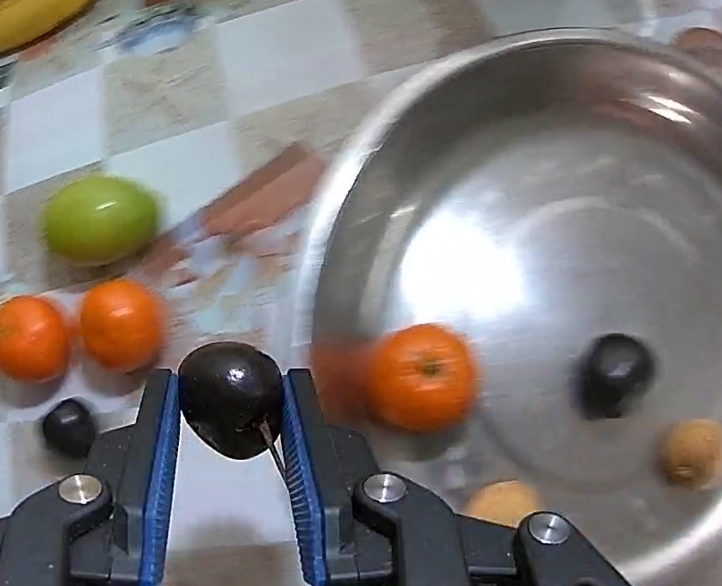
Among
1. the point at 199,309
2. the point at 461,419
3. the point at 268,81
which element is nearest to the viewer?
the point at 461,419

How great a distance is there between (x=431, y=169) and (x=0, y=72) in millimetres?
273

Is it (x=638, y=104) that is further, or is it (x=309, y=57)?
(x=309, y=57)

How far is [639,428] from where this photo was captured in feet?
0.621

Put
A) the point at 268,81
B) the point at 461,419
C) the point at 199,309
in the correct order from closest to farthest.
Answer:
1. the point at 461,419
2. the point at 199,309
3. the point at 268,81

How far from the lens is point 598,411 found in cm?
19.3

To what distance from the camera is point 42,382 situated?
0.202m

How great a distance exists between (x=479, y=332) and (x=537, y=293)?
0.091 ft

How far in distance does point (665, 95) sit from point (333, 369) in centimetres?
17.8

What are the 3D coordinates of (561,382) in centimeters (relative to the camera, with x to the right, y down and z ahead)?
(7.7, 3.4, 19.8)

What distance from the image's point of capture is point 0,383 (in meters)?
0.220

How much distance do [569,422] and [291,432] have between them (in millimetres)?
132

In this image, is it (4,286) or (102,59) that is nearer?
(4,286)

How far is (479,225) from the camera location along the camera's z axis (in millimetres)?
215

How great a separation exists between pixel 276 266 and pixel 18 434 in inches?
5.69

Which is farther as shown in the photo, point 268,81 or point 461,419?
point 268,81

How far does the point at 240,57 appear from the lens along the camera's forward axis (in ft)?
0.811

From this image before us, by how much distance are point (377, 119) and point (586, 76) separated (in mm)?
94

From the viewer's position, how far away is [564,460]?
190 millimetres

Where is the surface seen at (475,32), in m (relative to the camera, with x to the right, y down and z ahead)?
(0.060, -0.120, 0.237)

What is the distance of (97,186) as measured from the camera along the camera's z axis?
0.669ft

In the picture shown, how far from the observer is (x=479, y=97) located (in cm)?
20.6

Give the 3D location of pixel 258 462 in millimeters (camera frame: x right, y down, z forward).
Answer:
(-37, 65, 202)
